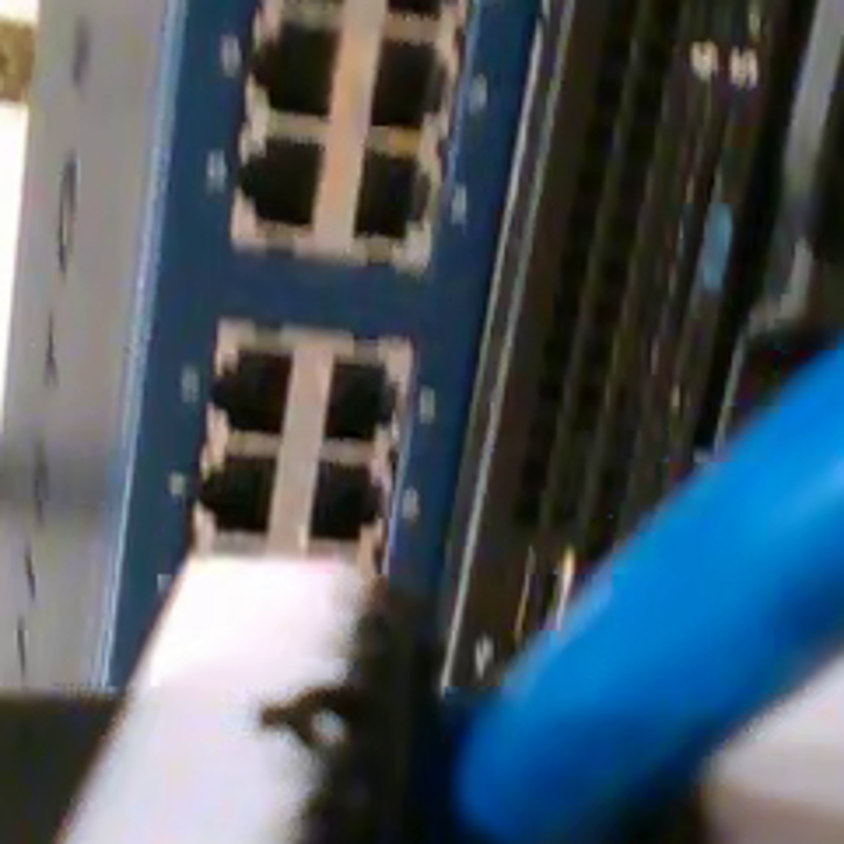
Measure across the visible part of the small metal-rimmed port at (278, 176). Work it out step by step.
Actual span ≈ 1.1 cm
Endpoints: (272, 226), (284, 139)
Apparent span = √((284 − 272)² + (226 − 139)²) = 88 px
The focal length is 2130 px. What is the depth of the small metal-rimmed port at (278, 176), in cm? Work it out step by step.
Distance from the camera = focal length × actual span ÷ apparent span = 2130 × 1.1 ÷ 88 = 26.6 cm
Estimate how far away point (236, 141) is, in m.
0.268
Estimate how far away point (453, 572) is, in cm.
29.2
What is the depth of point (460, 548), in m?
0.291
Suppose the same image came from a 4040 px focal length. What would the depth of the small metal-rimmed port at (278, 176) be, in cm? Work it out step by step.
Distance from the camera = focal length × actual span ÷ apparent span = 4040 × 1.1 ÷ 88 = 50.5 cm
